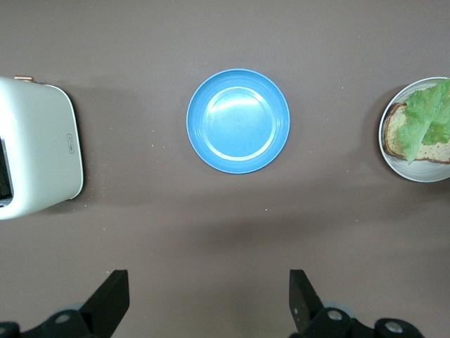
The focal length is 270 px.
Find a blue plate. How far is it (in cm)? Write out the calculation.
Pixel: (238, 120)
Endpoints: (238, 69), (238, 173)
Apparent size = 173 - 69 = 104 px
Actual size: about 20.1 cm
Distance from the camera = focal length * actual size / apparent size = 270 * 20.1 / 104 = 52.2 cm
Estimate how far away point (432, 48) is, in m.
0.52
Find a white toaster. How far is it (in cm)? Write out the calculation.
Pixel: (41, 165)
Endpoints: (41, 84), (41, 209)
Apparent size = 209 - 84 = 125 px
Actual size: about 21.9 cm
Distance from the camera = focal length * actual size / apparent size = 270 * 21.9 / 125 = 47.3 cm
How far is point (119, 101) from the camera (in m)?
0.55
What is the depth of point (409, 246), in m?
0.58
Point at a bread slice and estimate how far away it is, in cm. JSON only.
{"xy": [438, 153], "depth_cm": 52.9}
